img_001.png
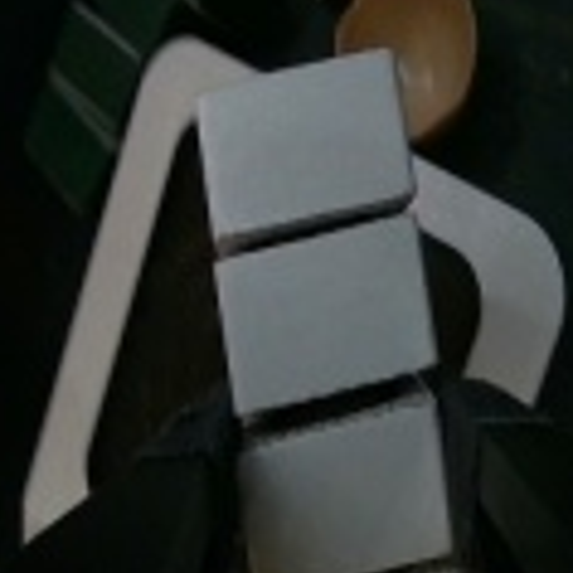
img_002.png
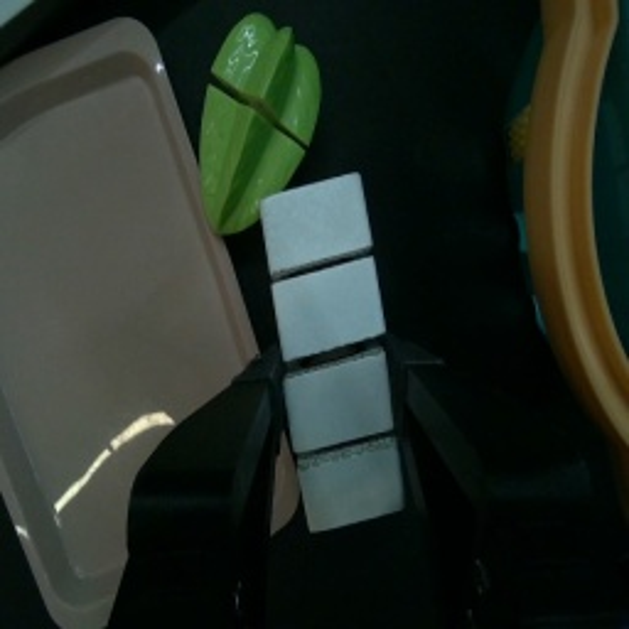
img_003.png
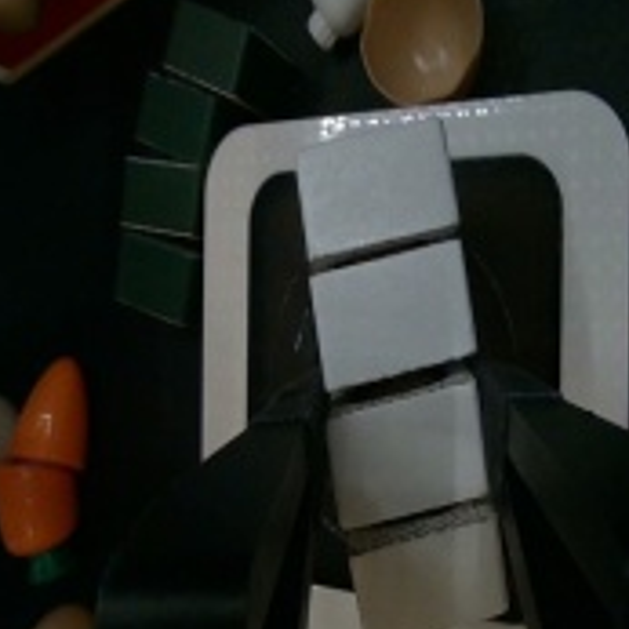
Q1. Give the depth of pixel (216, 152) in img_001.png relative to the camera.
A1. 5.2 inches

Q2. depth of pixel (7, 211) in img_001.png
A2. 13.4 inches

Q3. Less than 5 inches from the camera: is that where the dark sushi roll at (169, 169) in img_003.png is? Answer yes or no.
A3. no

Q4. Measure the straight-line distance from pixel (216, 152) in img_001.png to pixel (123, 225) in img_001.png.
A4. 6.3 inches

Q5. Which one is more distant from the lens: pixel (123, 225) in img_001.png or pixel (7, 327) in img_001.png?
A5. pixel (7, 327) in img_001.png

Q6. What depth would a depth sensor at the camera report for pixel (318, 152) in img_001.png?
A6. 5.2 inches

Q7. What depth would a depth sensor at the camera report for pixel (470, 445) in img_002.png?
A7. 3.1 inches

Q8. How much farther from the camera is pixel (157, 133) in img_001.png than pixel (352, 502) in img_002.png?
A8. 5.8 inches

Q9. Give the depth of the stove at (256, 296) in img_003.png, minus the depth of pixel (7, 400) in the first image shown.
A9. -3.8 inches

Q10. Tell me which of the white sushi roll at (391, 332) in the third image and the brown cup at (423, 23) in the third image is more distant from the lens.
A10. the brown cup

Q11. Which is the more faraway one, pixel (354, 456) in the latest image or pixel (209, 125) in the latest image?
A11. pixel (209, 125) in the latest image

